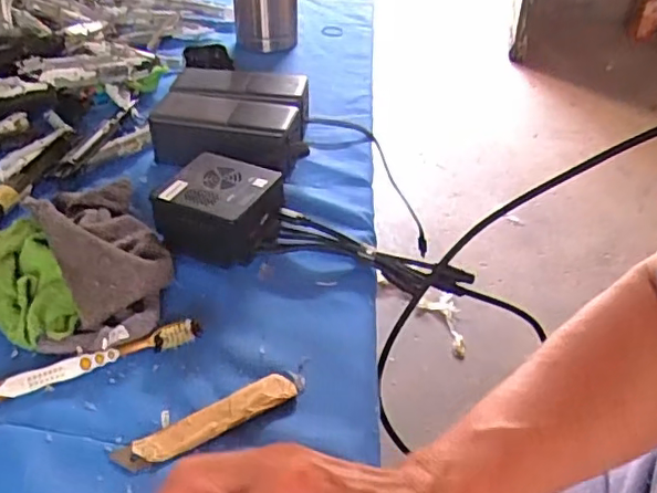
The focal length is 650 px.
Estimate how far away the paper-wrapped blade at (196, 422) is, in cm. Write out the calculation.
Endpoints: (120, 466), (299, 378)
Real span ≈ 11.8 cm
Apparent span = √((299 - 120)² + (466 - 378)²) = 199 px
Distance = focal length · real span / apparent span = 650 · 11.8 / 199 = 38.5 cm
